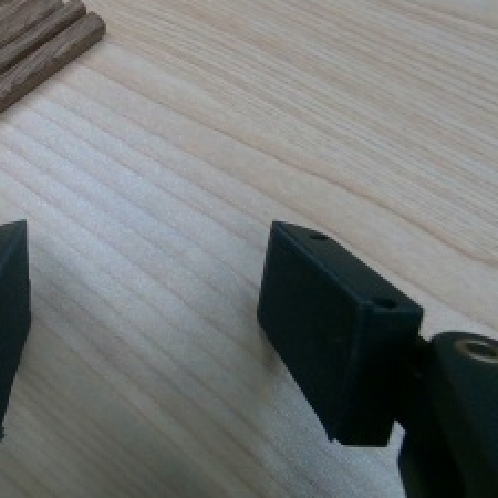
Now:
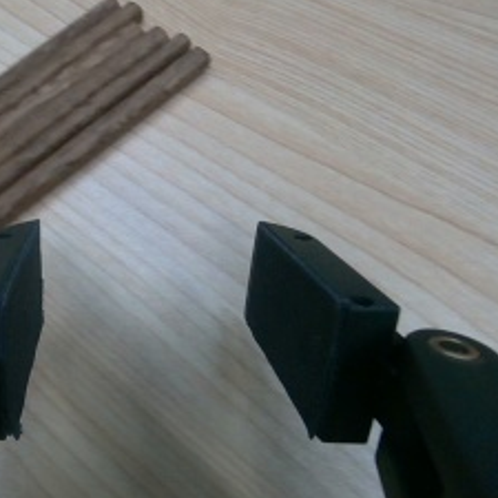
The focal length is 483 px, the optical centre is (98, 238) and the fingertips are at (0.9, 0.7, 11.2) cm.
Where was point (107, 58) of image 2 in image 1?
out of view
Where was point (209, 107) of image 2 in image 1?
[102, 74]
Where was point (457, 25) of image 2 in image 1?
out of view
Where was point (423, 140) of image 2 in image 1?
[321, 104]
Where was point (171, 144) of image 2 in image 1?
[60, 113]
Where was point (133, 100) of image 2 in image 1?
[21, 68]
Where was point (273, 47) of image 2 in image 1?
[174, 12]
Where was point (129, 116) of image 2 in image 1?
[15, 84]
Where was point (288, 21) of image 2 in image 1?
out of view
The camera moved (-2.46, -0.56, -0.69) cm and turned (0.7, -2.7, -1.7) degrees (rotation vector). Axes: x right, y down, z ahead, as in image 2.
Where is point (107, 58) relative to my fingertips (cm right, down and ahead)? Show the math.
Match in image 1: out of view, so can't triangulate
Estimated depth: about 15.0 cm
Right of the camera = (x - centre x) * depth / focal length = (107 - 98) * 15.0 / 483 = 0.3 cm
Down from the camera = (y - centre y) * depth / focal length = (58 - 238) * 15.0 / 483 = -5.6 cm
Offset = (right, down, depth) - fingertips = (0.3, -5.6, 15.0) - (0.9, 0.7, 11.2) = (-0.6, -6.3, 3.8) cm
Is that point where the fingertips would close? no
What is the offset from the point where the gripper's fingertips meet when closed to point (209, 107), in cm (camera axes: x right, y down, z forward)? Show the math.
Match in image 1: (102, 74)
Lens distortion: small
Without the rotation = (102, 74) rotated by (-0.7, 2.7, 1.7) degrees = (129, 81)
Parallax in x = 129 - 209 = -80 px
Pixels from centre = 129 - 98 = 31 px
Depth = (focal length * move right - pixels from centre * move ahead) / parallax = (483 * (-2.46) - 31 * (-0.69)) / (-80) = (-1188.18 - (-21.39)) / (-80) = -1166.79 / (-80) = 14.6 cm
Right of the camera = (x - centre x) * depth / focal length = (209 - 98) * 14.6 / 483 = 3.4 cm
Down from the camera = (y - centre y) * depth / focal length = (107 - 238) * 14.6 / 483 = -4.0 cm
Offset = (right, down, depth) - fingertips = (3.4, -4.0, 14.6) - (0.9, 0.7, 11.2) = (2.5, -4.7, 3.4) cm
Is that point where the fingertips would close? no
